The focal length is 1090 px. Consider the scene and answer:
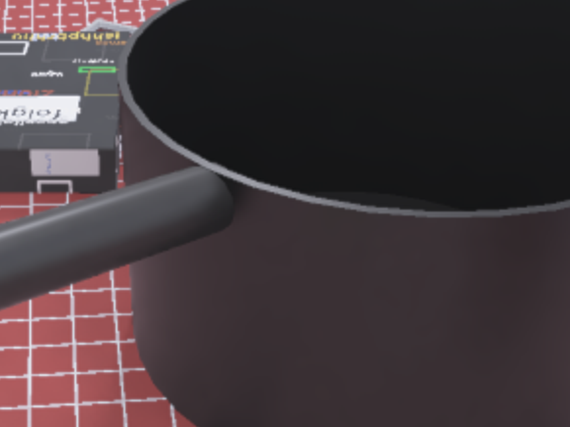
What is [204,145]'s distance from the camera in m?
0.490

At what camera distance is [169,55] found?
17.57 inches

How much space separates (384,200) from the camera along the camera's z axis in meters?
0.535

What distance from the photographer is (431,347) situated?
345 millimetres

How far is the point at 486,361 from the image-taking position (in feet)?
1.155

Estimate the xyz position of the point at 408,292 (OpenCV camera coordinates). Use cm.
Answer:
(3.6, 2.4, 33.3)

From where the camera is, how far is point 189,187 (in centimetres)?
32.3

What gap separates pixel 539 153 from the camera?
494 mm

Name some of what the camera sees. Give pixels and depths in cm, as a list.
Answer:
- pot (318, 284): 33.6 cm

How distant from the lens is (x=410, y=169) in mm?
530
